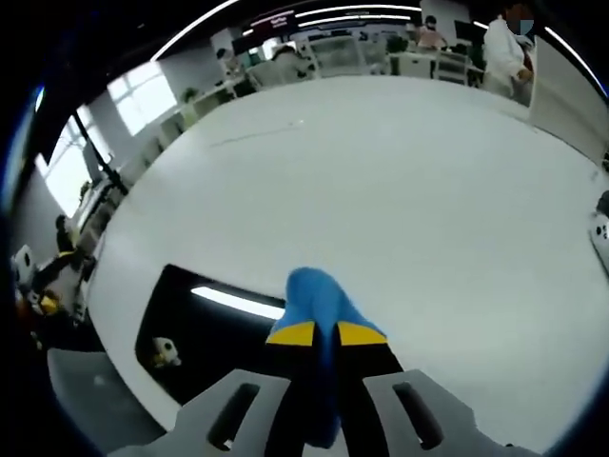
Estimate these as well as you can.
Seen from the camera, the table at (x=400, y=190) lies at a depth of 23 cm.
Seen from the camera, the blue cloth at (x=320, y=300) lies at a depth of 12 cm.
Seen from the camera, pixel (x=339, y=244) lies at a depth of 21 cm.
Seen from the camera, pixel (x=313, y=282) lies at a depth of 13 cm.
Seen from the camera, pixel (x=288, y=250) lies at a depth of 21 cm.
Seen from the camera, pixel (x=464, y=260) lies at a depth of 16 cm.
